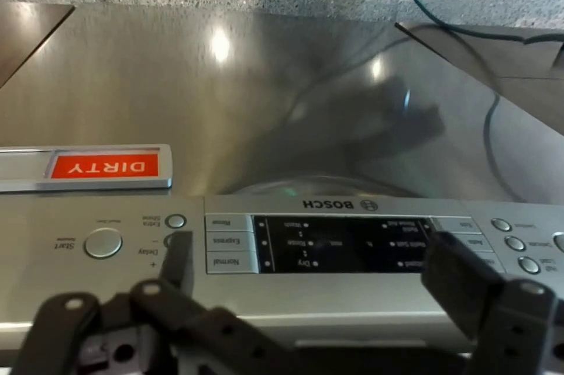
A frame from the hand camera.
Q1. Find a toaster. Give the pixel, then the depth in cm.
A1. I can't tell, because I don't see any toaster.

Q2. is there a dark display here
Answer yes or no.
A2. yes

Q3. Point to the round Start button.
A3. (102, 243)

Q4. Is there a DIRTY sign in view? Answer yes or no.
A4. yes

